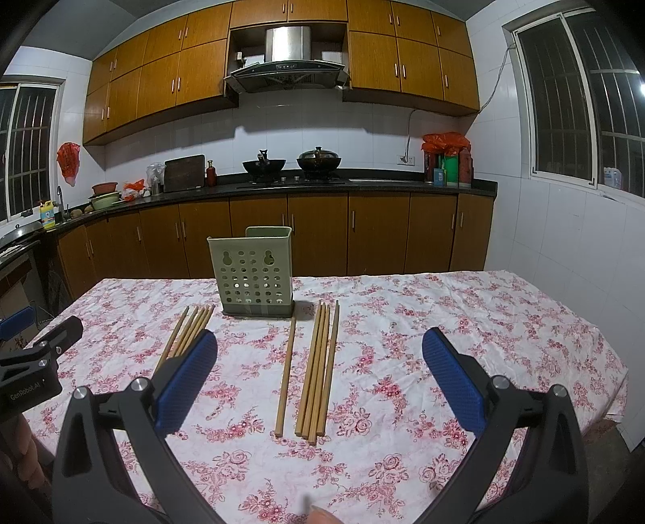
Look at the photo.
<question>I'm trying to tell which is farther from the camera, the point at [523, 240] or the point at [183, 435].
(a) the point at [183, 435] (b) the point at [523, 240]</question>
<answer>(b) the point at [523, 240]</answer>
<question>When you look at this photo, can you tell me which of the two, the point at [390, 459] or the point at [263, 115], is positioned farther away from the camera that took it?
(a) the point at [263, 115] (b) the point at [390, 459]</question>
<answer>(a) the point at [263, 115]</answer>
<question>How far is the point at [183, 435] to the point at [352, 92]?
(a) 14.2 ft (b) 6.7 ft (c) 30.0 ft</question>
<answer>(b) 6.7 ft</answer>
<question>Compute the depth of the point at [352, 92] in camera coordinates.
(a) 0.6 ft (b) 2.5 ft (c) 1.2 ft (d) 5.1 ft</question>
<answer>(d) 5.1 ft</answer>
